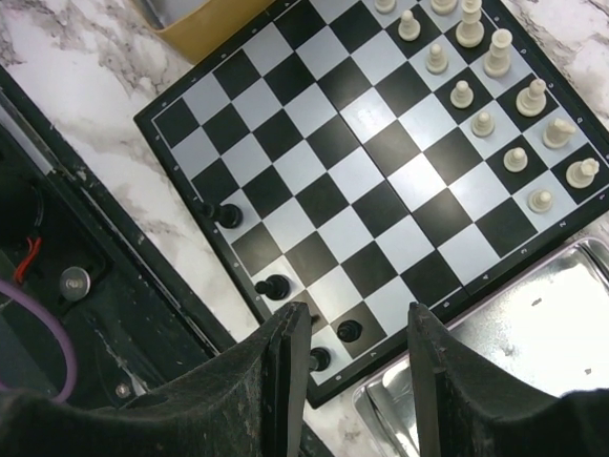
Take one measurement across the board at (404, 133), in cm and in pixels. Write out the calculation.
Physical size ≈ 28.0 cm
Opposite edges: (222, 259), (534, 44)
Apparent size = √((534 − 222)² + (259 − 44)²) = 379 px
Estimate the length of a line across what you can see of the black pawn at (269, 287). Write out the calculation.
Physical size ≈ 2.4 cm
Opposite edges: (255, 287), (289, 287)
Apparent size = 289 − 255 = 34 px
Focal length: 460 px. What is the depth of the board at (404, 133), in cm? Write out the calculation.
Depth = focal length × physical size ÷ apparent size = 460 × 28.0 ÷ 379 = 34.0 cm
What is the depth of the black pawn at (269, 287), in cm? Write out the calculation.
Depth = focal length × physical size ÷ apparent size = 460 × 2.4 ÷ 34 = 32.5 cm
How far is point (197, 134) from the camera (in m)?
0.36
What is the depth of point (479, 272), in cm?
31.9
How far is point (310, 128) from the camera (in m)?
0.35
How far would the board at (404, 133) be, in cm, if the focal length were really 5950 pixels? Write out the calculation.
Depth = focal length × physical size ÷ apparent size = 5950 × 28.0 ÷ 379 = 439.6 cm
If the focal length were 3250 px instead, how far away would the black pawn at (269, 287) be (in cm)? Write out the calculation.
Depth = focal length × physical size ÷ apparent size = 3250 × 2.4 ÷ 34 = 229.4 cm
